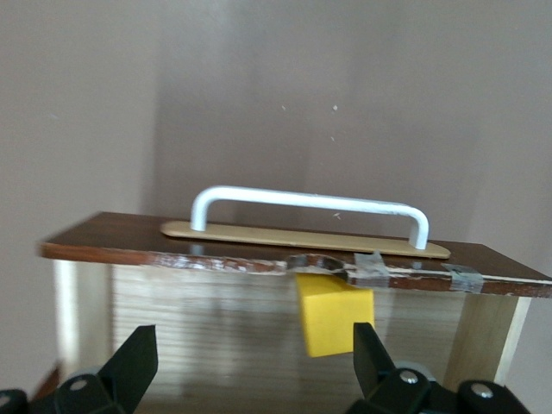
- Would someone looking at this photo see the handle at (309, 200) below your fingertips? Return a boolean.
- False.
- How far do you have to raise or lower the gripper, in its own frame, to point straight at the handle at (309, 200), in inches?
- 2.3 inches up.
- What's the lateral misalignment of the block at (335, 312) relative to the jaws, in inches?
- 2.0 inches right.
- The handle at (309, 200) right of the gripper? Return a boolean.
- True
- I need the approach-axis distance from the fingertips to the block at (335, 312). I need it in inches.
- About 2.3 inches.
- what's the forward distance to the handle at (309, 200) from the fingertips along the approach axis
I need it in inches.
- About 2.8 inches.
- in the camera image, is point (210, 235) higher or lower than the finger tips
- Higher.
